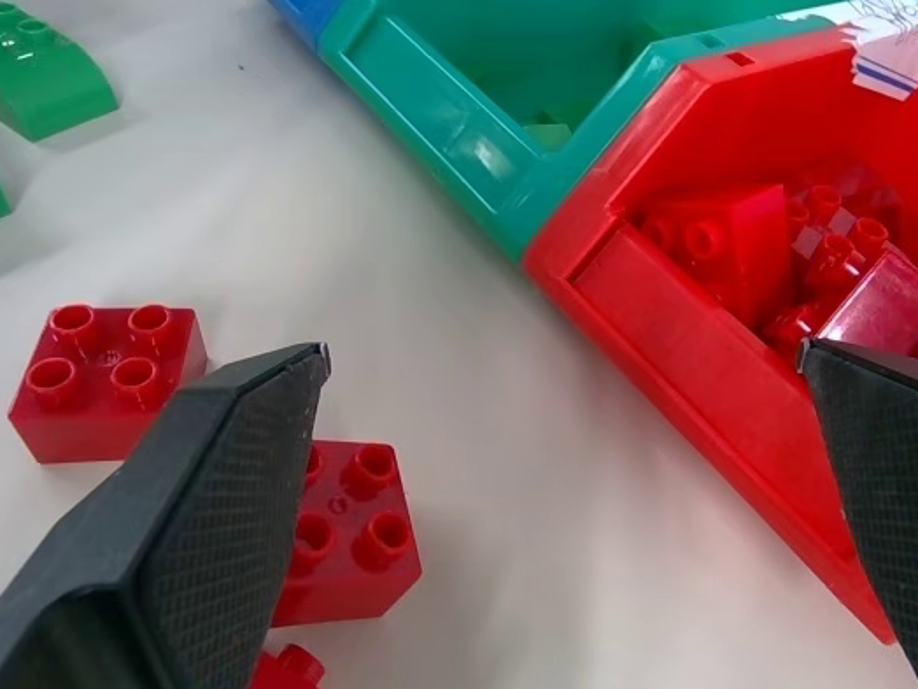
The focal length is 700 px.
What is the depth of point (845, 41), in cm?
20.2
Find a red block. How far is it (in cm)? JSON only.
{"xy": [107, 367], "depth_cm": 15.4}
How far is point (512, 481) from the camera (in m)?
0.166
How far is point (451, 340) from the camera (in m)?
0.192
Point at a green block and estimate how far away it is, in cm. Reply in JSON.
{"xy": [44, 86], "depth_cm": 22.3}
